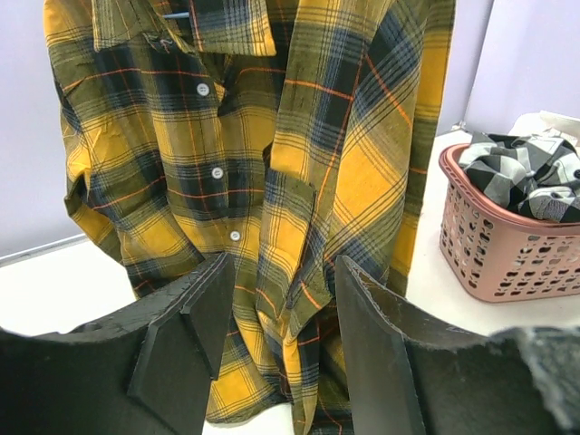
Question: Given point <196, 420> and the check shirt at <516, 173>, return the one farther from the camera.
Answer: The check shirt at <516, 173>

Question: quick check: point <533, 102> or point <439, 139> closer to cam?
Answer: Point <533, 102>

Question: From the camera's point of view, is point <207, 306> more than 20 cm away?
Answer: No

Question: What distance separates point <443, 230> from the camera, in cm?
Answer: 57 cm

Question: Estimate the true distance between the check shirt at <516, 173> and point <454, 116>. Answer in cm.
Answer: 63 cm

